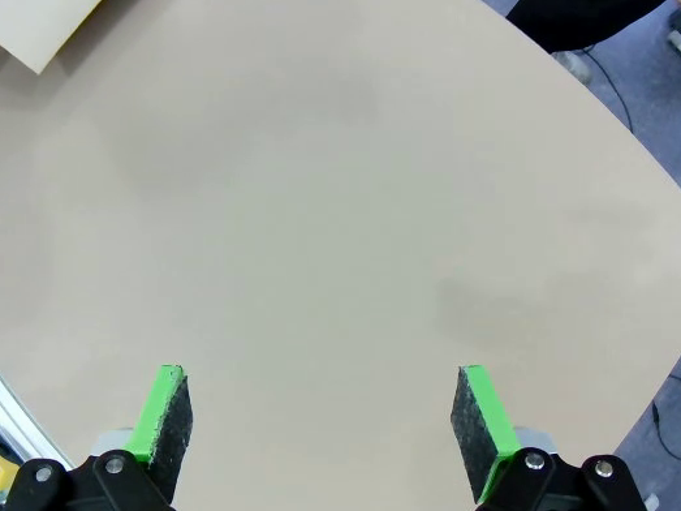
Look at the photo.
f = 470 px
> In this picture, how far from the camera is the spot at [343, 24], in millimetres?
Roughly 403 mm.
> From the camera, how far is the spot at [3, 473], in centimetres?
I'd say 46.1 cm.
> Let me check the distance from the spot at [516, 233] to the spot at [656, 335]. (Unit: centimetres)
Estimated: 17.9 cm.
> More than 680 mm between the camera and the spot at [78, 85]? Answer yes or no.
no
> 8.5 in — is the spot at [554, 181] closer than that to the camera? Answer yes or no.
no
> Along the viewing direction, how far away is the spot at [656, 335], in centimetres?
Somewhere near 37.4 cm.
